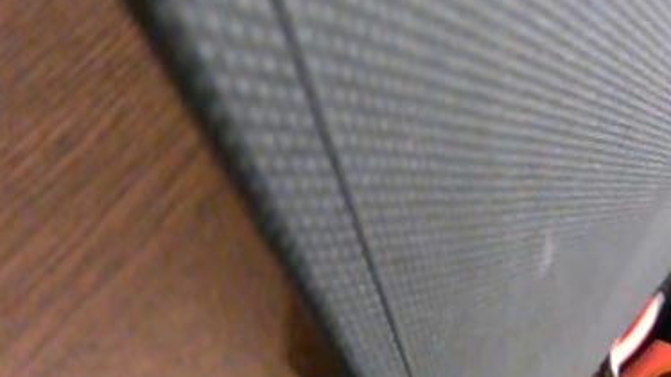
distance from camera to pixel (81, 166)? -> 17.7cm.
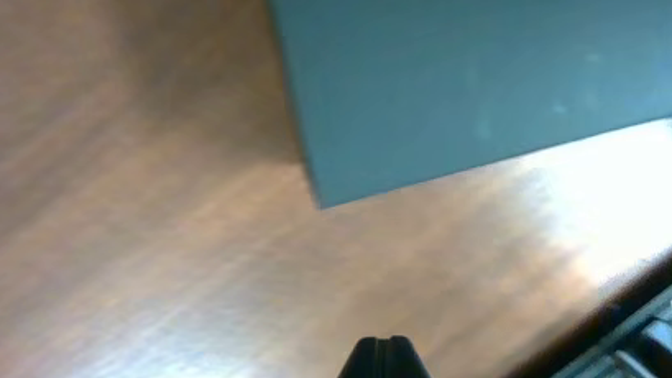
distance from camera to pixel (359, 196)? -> 25.7cm.
